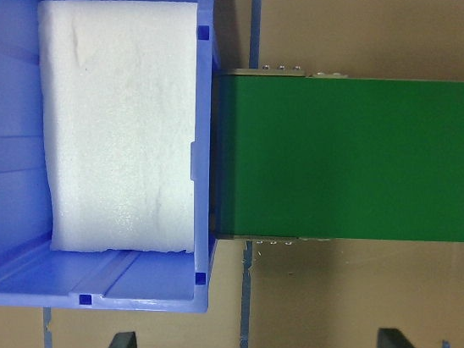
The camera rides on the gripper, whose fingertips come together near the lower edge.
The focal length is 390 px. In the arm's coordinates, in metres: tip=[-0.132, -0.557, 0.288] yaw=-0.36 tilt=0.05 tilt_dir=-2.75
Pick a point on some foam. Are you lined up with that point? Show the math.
Foam: at (118, 59)
Where the gripper would land: (245, 227)
Gap right in the picture ≈ -0.126 m
Gap up in the picture ≈ 0.163 m
Picture right, in the arm's axes = (cos(yaw), sin(yaw)) = (cos(-0.36), sin(-0.36)) = (0.936, -0.352)
Picture up, in the arm's axes = (-sin(yaw), cos(yaw)) = (0.352, 0.936)
Move = gap right × picture right + gap up × picture up = -0.126 × (0.936, -0.352) + 0.163 × (0.352, 0.936) = (-0.061, 0.197) m
Target = tip + move = (-0.132, -0.557) + (-0.061, 0.197) = (-0.193, -0.360) m
Length of the move = √((-0.061)² + 0.197²) = 0.206 m
Lined up (within 0.02 m)? 0.206 ≥ 0.02, so no
